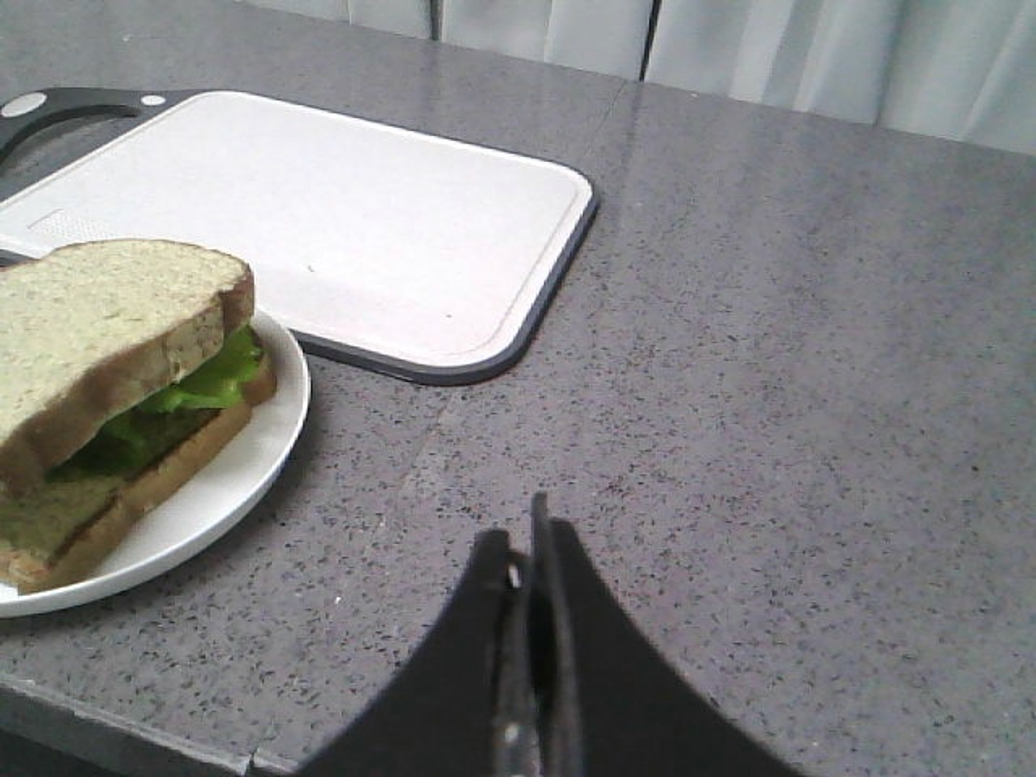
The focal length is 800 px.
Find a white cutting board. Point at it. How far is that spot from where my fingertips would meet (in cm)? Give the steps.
Where the fingertips would meet: at (533, 588), depth ~ 11.7 cm
White cutting board: at (408, 250), depth ~ 45.1 cm
Forward = object depth - fingertip depth = 45.1 - 11.7 = 33.4 cm
Right of the fingertips ~ -6.2 cm
Down from the fingertips ~ -10.0 cm
Total distance = sqrt(forward**2 + right**2 + down**2) = sqrt(33.4**2 + (-6.2)**2 + (-10.0)**2) = 35.4 cm
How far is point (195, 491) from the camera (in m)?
0.305
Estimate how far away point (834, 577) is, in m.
0.309
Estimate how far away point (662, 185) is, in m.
0.560
